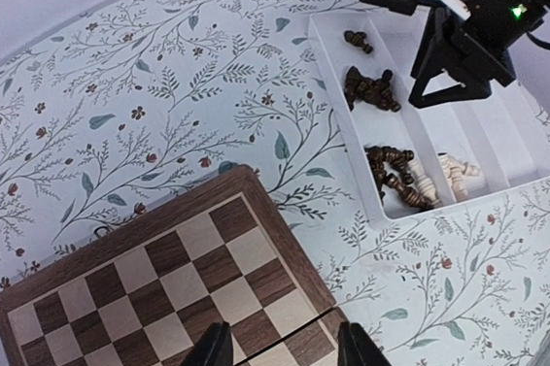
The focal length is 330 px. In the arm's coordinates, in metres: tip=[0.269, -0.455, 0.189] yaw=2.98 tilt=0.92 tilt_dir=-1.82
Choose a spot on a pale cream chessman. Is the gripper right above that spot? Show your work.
Pale cream chessman: pixel (425, 184)
Where the gripper would land: (264, 329)
Gap right in the picture ~ 0.155 m
Gap up in the picture ~ 0.130 m
Picture right, in the arm's axes = (cos(yaw), sin(yaw)) = (cos(2.98), sin(2.98)) = (-0.987, 0.161)
Picture up, in the arm's axes = (-sin(yaw), cos(yaw)) = (-0.161, -0.987)
Move = gap right * picture right + gap up * picture up = 0.155 * (-0.987, 0.161) + 0.130 * (-0.161, -0.987) = (-0.174, -0.103) m
Target = tip + move = (0.269, -0.455) + (-0.174, -0.103) = (0.095, -0.558) m
Length of the move = sqrt((-0.174)**2 + (-0.103)**2) = 0.202 m
Lined up (within 0.02 m)? 0.202 >= 0.02, so no
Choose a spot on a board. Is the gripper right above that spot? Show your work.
Board: pixel (98, 327)
Where the gripper would land: (264, 329)
Gap right in the picture ~ -0.134 m
Gap up in the picture ~ -0.012 m
Picture right, in the arm's axes = (cos(yaw), sin(yaw)) = (cos(2.98), sin(2.98)) = (-0.987, 0.161)
Picture up, in the arm's axes = (-sin(yaw), cos(yaw)) = (-0.161, -0.987)
Move = gap right * picture right + gap up * picture up = -0.134 * (-0.987, 0.161) + (-0.012) * (-0.161, -0.987) = (0.134, -0.010) m
Target = tip + move = (0.269, -0.455) + (0.134, -0.010) = (0.403, -0.465) m
Length of the move = sqrt(0.134**2 + (-0.010)**2) = 0.134 m
Lined up (within 0.02 m)? 0.134 >= 0.02, so no
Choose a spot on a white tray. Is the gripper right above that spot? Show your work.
White tray: pixel (494, 133)
Where the gripper would land: (264, 329)
Gap right in the picture ~ 0.283 m
Gap up in the picture ~ 0.208 m
Picture right, in the arm's axes = (cos(yaw), sin(yaw)) = (cos(2.98), sin(2.98)) = (-0.987, 0.161)
Picture up, in the arm's axes = (-sin(yaw), cos(yaw)) = (-0.161, -0.987)
Move = gap right * picture right + gap up * picture up = 0.283 * (-0.987, 0.161) + 0.208 * (-0.161, -0.987) = (-0.313, -0.160) m
Target = tip + move = (0.269, -0.455) + (-0.313, -0.160) = (-0.044, -0.615) m
Length of the move = sqrt((-0.313)**2 + (-0.160)**2) = 0.352 m
Lined up (within 0.02 m)? 0.352 >= 0.02, so no
